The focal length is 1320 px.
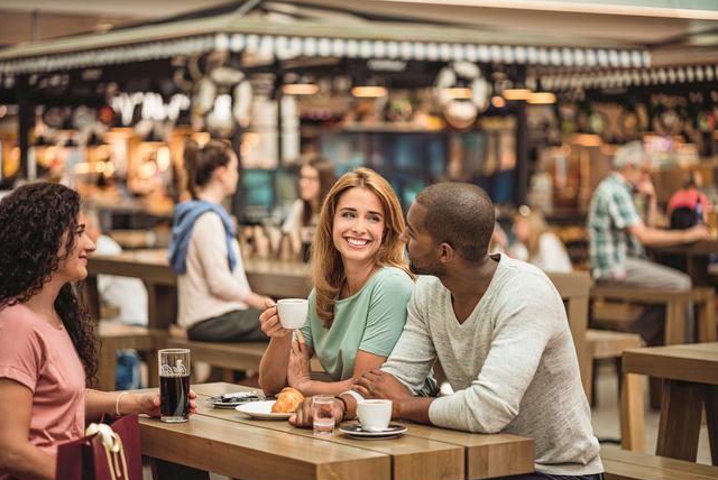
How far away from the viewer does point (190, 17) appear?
36.3 feet

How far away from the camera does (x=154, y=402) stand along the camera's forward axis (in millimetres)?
3578

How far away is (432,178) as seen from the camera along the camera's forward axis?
1275cm

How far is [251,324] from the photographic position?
6683 mm

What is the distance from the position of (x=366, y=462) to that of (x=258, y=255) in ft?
19.3

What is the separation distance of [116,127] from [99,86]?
1.35 m

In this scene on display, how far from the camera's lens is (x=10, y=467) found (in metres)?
3.12

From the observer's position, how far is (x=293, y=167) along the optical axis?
38.5 feet

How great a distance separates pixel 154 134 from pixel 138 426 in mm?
13105

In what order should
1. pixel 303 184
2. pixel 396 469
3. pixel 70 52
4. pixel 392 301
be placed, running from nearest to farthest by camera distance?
1. pixel 396 469
2. pixel 392 301
3. pixel 303 184
4. pixel 70 52

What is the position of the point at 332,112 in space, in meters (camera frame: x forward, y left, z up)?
(19.27, 0.38, 1.86)

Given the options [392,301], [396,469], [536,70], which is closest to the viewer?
[396,469]

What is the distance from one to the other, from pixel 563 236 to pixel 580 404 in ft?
39.7

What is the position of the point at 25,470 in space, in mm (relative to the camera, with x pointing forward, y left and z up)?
(3125, 791, -546)

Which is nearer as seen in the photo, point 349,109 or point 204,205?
point 204,205

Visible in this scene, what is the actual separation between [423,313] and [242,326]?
10.2 feet

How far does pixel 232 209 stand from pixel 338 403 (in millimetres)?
7490

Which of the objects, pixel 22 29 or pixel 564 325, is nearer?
pixel 564 325

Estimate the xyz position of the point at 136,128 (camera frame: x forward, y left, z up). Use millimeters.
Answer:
(16803, 2833, 1420)

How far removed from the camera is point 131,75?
12.3 metres

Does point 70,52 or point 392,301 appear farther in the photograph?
point 70,52

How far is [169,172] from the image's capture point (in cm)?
1815

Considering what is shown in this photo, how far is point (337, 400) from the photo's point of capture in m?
3.48
